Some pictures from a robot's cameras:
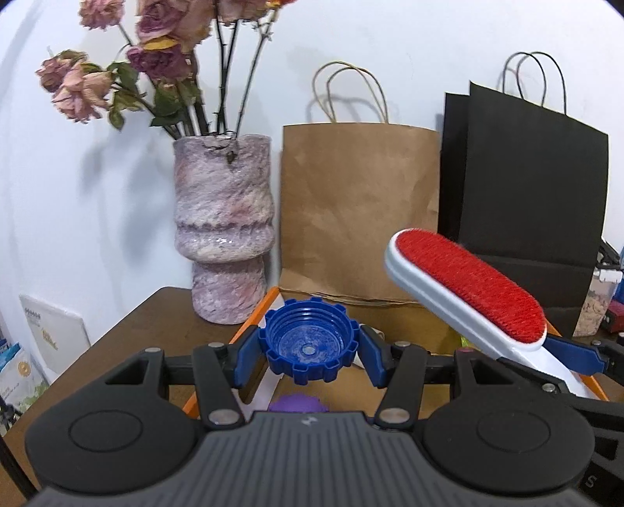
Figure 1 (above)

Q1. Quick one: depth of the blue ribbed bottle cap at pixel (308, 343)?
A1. 5.8 inches.

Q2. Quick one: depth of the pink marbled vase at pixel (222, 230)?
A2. 12.6 inches.

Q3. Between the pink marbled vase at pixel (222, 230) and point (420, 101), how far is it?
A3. 12.7 inches.

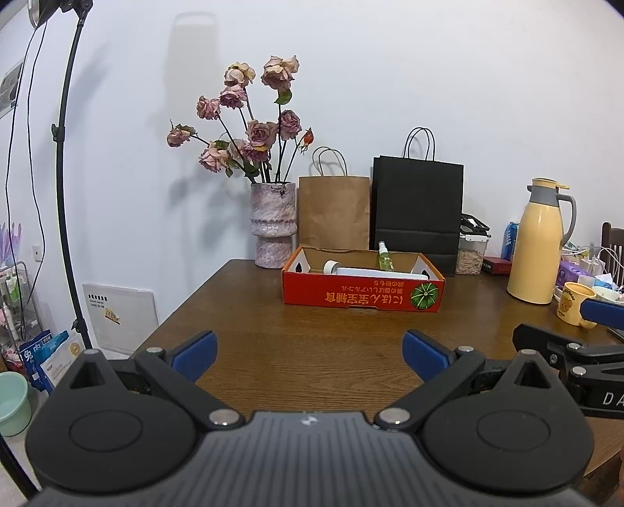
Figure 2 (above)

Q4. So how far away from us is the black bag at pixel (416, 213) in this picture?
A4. 29.9 inches.

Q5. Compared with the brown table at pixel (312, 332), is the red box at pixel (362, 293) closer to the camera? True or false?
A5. False.

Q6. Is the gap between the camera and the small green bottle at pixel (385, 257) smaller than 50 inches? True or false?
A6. True.

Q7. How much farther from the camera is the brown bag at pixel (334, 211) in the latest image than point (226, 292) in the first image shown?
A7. 18.1 inches.

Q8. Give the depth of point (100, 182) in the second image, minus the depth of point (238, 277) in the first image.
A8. 21.3 inches.

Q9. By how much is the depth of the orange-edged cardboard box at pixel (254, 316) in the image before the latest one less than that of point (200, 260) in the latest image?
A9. 27.2 inches.

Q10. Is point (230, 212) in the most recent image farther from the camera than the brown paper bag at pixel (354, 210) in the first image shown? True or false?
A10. True.

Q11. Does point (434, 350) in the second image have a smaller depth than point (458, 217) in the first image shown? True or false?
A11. True.

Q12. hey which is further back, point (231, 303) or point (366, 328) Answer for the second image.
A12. Point (231, 303).

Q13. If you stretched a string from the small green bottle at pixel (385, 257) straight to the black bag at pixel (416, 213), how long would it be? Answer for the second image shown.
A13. 6.5 inches.

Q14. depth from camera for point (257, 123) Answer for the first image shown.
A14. 15.4 inches.

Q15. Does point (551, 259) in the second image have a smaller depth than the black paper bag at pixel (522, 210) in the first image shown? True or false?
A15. False.

